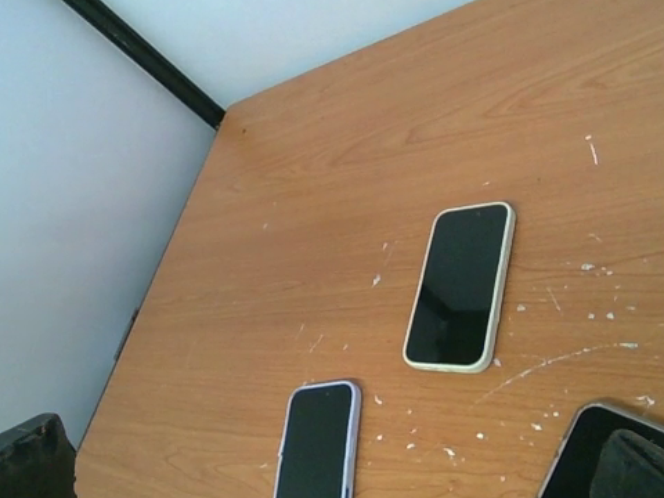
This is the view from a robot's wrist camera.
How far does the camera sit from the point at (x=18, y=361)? Roughly 0.729 m.
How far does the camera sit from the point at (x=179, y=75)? Roughly 0.947 m.
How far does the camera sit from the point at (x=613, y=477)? Roughly 0.088 m.
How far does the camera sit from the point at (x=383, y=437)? Roughly 0.432 m.
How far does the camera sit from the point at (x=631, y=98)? Roughly 0.449 m.
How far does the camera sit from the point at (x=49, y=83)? Roughly 0.800 m.
